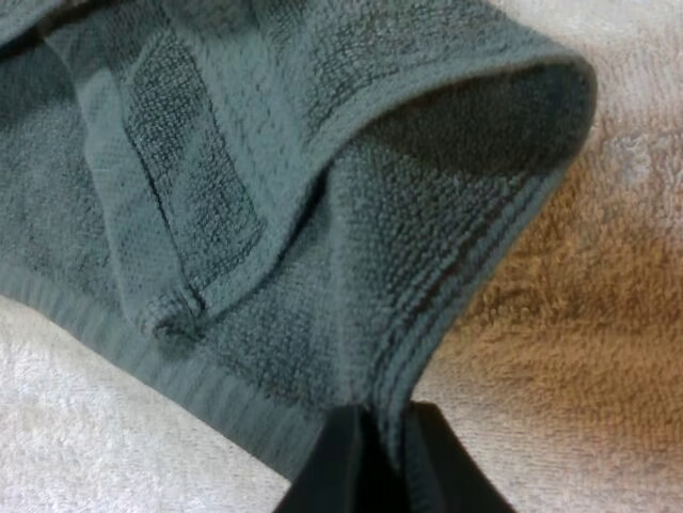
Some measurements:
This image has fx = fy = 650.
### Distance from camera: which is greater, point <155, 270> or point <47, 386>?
Point <47, 386> sits farther back.

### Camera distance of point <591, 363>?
I'd say 0.207 meters.

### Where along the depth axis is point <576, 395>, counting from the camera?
Around 0.209 meters.

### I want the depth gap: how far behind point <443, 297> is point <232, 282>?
0.058 meters farther.

